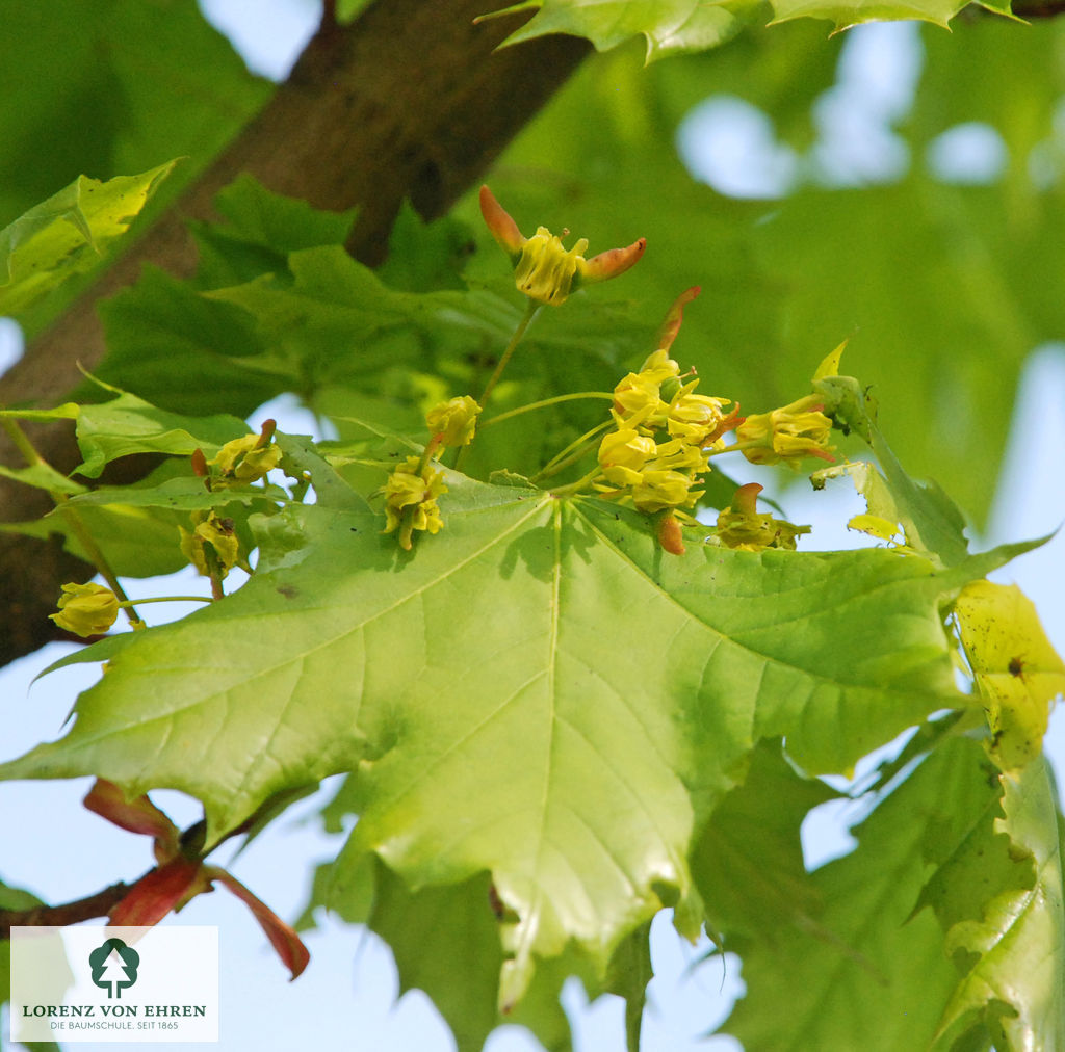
The distance from the camera to the reddish bud scale located at (267,923) is 23.6 centimetres.
The distance from the camera to the yellow flower located at (550,257) is 23.2 centimetres.
The distance from the camera to pixel (445,251) is 28.7 centimetres.
